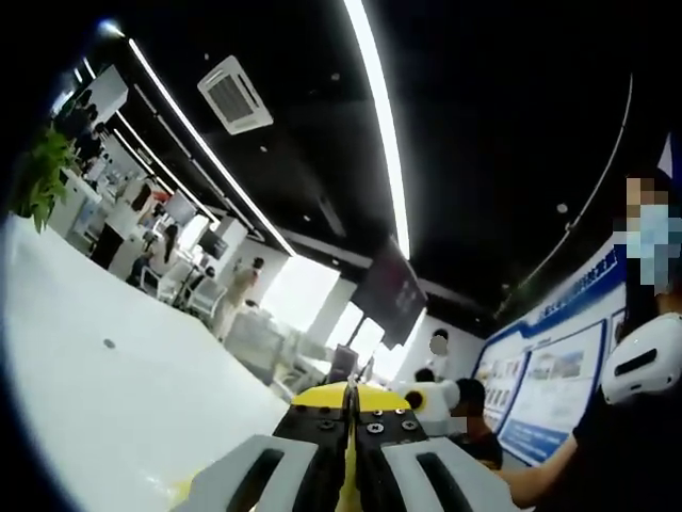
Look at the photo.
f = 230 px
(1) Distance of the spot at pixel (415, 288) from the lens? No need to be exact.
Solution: The depth is 49 inches.
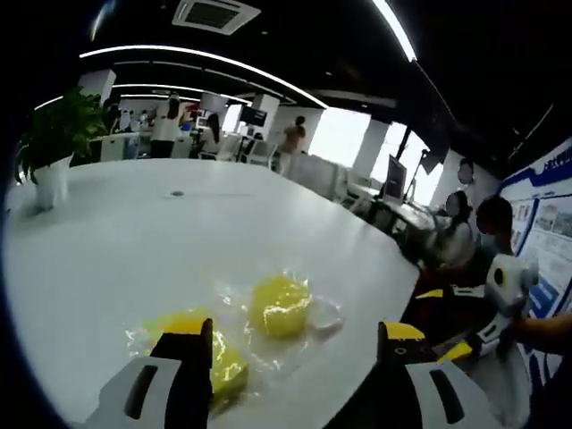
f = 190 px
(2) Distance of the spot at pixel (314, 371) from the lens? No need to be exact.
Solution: The depth is 7 inches.
